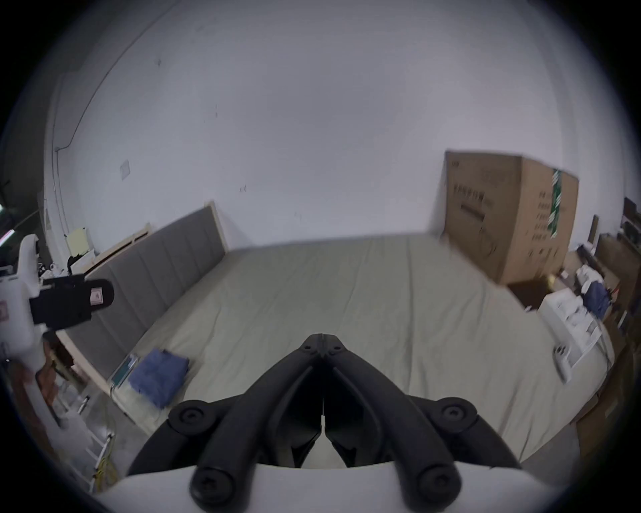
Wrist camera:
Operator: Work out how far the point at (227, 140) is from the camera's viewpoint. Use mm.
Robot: about 967 mm
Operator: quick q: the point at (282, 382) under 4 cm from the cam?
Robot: no
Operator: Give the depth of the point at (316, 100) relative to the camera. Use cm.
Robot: about 81.1 cm
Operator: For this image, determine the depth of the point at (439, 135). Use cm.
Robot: about 79.5 cm
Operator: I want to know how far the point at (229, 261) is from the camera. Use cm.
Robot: about 112.2 cm
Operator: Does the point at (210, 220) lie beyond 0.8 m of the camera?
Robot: yes
